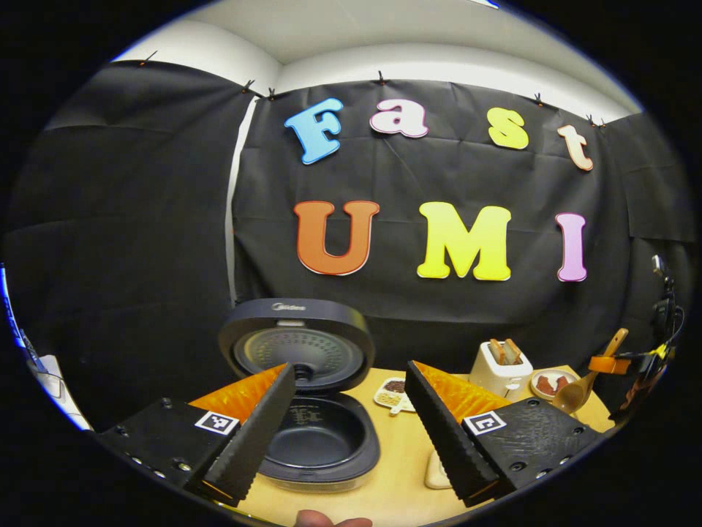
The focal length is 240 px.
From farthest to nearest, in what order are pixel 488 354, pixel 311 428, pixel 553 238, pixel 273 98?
1. pixel 273 98
2. pixel 553 238
3. pixel 488 354
4. pixel 311 428

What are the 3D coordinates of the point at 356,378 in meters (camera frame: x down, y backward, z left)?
(0.222, -0.356, -0.008)

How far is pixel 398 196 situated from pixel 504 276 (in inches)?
19.79

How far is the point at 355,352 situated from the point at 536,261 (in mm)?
754

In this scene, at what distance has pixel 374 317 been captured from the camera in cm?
80.5

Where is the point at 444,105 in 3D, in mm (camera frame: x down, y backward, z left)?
(-755, -707, -384)

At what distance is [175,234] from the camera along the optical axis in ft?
2.14

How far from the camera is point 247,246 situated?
0.89 m

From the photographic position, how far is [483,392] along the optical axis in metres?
0.09

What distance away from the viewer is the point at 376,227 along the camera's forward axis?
820 mm

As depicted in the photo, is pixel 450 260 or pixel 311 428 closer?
pixel 311 428

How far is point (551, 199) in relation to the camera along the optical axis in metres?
0.62

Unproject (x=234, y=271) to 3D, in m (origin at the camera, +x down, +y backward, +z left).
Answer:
(0.036, -0.905, 0.496)

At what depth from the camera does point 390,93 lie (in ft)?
2.48

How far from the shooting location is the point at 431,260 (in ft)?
2.54

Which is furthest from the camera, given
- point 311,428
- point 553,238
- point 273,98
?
point 273,98

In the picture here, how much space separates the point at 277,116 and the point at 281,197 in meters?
0.48

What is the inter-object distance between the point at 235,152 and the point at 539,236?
1.31 meters

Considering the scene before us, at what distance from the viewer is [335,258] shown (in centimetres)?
84.5

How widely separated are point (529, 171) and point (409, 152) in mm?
495

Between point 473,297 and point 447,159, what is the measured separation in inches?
22.70

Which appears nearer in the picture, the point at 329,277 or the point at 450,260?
the point at 450,260

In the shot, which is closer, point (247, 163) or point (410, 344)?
point (410, 344)
